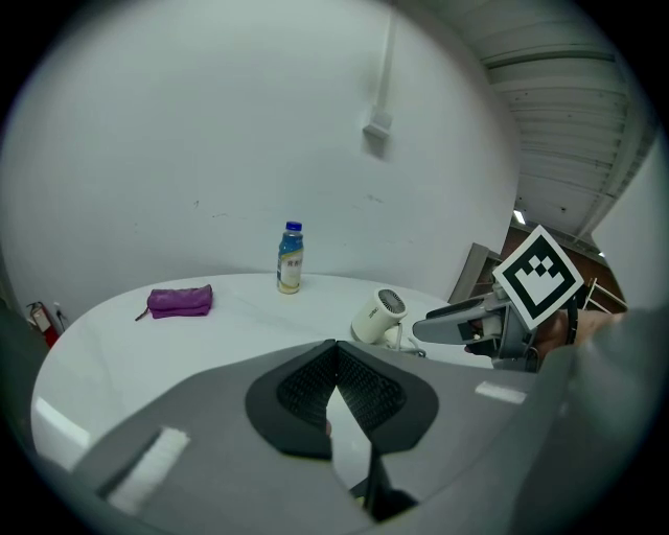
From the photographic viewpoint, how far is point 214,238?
17.15 inches

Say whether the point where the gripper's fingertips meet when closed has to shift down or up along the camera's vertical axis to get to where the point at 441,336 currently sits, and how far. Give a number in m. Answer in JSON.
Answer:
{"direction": "down", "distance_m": 0.032}

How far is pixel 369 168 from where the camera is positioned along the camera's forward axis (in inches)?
20.22

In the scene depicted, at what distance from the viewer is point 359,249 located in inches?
24.84

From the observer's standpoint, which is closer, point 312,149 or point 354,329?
point 354,329

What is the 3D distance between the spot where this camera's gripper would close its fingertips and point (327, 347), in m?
0.018

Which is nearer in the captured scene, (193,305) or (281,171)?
(193,305)

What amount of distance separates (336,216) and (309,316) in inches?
13.77

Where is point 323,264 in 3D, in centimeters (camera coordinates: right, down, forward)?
(-3.9, -0.4, 60.4)

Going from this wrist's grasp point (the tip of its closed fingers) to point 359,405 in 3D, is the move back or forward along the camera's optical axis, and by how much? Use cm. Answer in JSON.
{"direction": "back", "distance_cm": 3.4}

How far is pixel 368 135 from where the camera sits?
0.460m

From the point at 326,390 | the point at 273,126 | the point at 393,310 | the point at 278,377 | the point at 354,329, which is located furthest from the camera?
the point at 273,126

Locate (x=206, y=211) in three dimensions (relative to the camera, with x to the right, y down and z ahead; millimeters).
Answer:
(-394, -169, 397)

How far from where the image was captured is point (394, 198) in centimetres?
59.5

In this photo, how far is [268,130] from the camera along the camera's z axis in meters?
0.364

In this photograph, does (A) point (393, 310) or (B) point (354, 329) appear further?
(B) point (354, 329)

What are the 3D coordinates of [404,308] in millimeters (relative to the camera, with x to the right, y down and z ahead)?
(132, 81, 276)

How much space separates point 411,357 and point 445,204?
36.42 inches

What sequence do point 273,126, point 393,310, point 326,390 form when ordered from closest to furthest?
point 326,390 < point 393,310 < point 273,126

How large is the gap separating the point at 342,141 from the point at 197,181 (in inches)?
18.81

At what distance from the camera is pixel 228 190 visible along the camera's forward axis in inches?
15.72

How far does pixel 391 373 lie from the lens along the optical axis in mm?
65

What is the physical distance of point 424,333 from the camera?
0.574ft

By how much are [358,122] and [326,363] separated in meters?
0.659

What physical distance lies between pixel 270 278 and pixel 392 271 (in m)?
0.555

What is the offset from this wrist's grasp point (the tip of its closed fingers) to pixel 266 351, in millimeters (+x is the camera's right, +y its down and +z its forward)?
(-136, 109, 154)

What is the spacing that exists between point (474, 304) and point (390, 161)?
57.8cm
